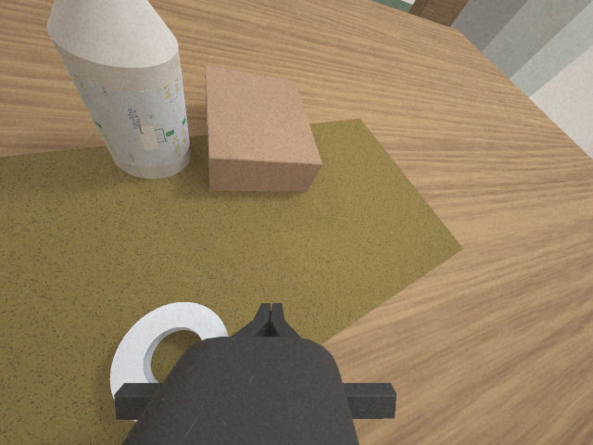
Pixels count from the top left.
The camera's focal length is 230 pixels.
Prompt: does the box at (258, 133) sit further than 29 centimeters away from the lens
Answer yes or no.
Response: no

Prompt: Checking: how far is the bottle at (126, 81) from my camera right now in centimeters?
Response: 13 centimeters

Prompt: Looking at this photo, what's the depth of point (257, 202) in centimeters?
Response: 23 centimeters

